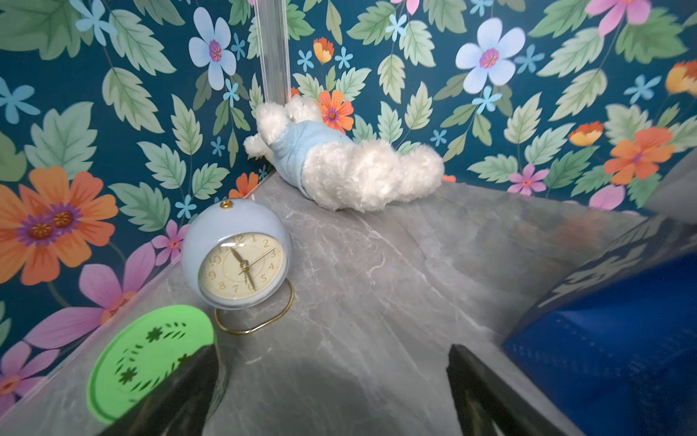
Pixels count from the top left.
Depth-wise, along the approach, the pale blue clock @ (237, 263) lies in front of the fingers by 10.6 cm.
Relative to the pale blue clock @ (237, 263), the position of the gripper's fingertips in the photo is lower.
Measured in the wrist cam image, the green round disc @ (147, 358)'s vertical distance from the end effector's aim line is 5.6 cm down.
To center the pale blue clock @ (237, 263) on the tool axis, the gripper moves 8.4 cm left and 3.6 cm down.
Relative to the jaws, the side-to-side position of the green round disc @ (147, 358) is 12.1 cm left.
